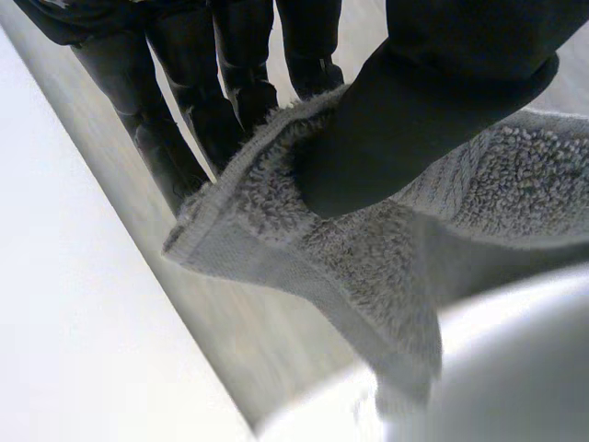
**Order the point at column 245, row 374 and the point at column 50, row 389 by distance to the camera: which is closest?**
point at column 50, row 389

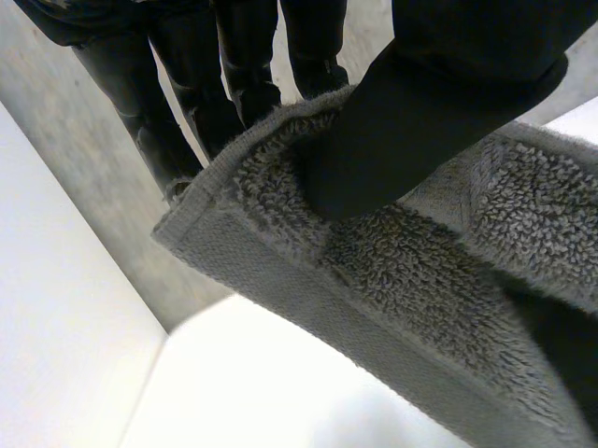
**Order the point at column 111, row 105 and the point at column 247, row 350 by distance to the camera: which is closest?**
point at column 247, row 350

